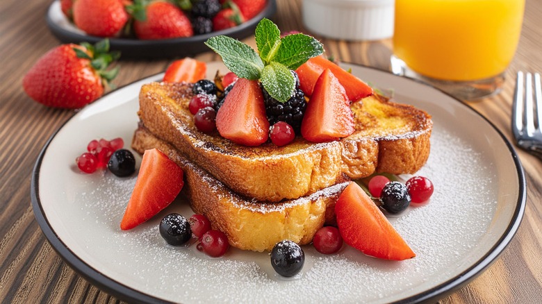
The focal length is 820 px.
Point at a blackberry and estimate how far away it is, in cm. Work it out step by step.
Location: (285, 109)
Opposite edges: (265, 106), (304, 112)
Span in pixels = √((304 - 265)² + (112 - 106)²) = 39 px
True span ≈ 1.6 cm
Depth = focal length × true span / span in pixels = 820 × 1.6 / 39 = 33.6 cm
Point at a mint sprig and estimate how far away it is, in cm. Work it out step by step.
Location: (267, 57)
Opposite edges: (205, 43), (322, 53)
Span in pixels = √((322 - 205)² + (53 - 43)²) = 117 px
True span ≈ 4.7 cm
Depth = focal length × true span / span in pixels = 820 × 4.7 / 117 = 32.9 cm
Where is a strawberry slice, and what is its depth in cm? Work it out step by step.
Location: (152, 188)
Opposite edges: (126, 230), (169, 158)
Span in pixels = √((169 - 126)² + (230 - 158)²) = 84 px
True span ≈ 3.3 cm
Depth = focal length × true span / span in pixels = 820 × 3.3 / 84 = 32.2 cm
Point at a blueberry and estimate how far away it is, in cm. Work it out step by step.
Location: (287, 258)
Opposite edges: (283, 240), (291, 275)
Span in pixels = √((291 - 283)² + (275 - 240)²) = 36 px
True span ≈ 1.3 cm
Depth = focal length × true span / span in pixels = 820 × 1.3 / 36 = 29.6 cm
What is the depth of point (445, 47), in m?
0.44
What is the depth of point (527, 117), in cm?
40.9
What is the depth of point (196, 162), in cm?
34.2
